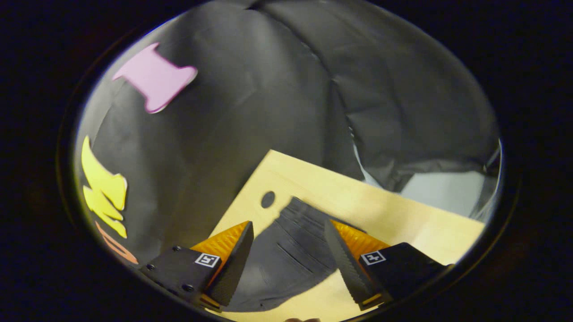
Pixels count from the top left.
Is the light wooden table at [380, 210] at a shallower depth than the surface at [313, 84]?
Yep

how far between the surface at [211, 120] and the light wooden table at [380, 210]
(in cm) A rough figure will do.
About 48 centimetres

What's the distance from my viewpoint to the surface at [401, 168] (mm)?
About 701 millimetres

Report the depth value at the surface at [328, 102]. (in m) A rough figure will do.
About 0.52 metres

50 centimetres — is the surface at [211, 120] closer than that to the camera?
Yep

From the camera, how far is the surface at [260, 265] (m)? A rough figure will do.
About 0.27 metres

